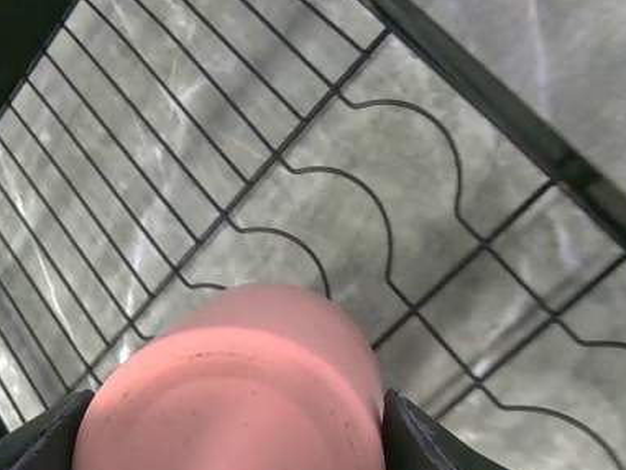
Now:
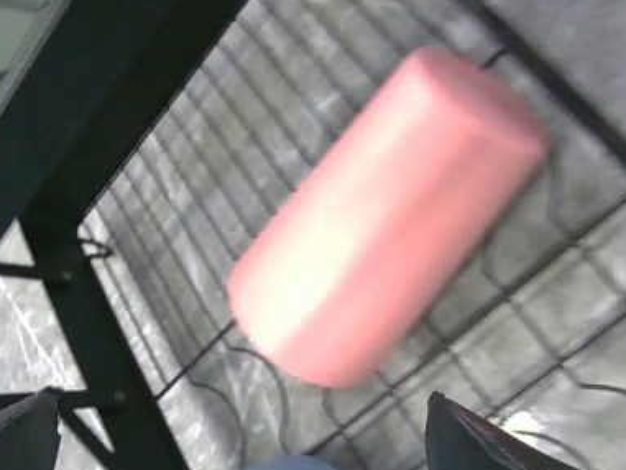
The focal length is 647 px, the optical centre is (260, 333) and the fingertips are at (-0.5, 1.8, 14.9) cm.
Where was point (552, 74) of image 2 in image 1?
[444, 50]
